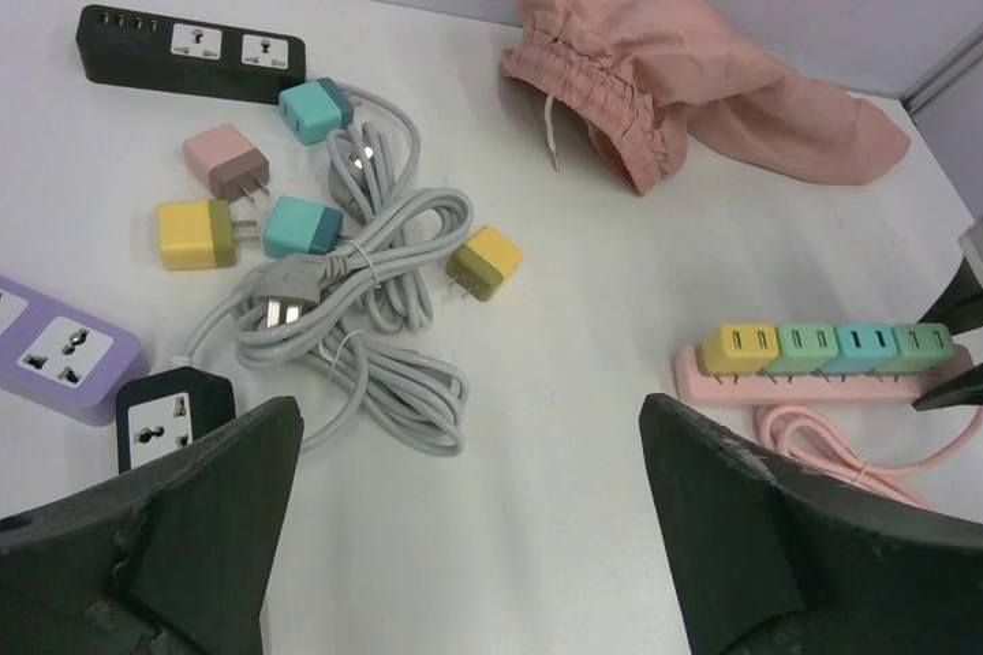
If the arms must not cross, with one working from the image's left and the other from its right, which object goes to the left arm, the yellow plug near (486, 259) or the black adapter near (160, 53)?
the black adapter
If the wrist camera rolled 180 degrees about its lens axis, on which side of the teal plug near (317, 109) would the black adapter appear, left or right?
right
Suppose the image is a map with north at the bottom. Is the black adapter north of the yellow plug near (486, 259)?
no
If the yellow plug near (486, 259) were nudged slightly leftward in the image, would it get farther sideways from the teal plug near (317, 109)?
no
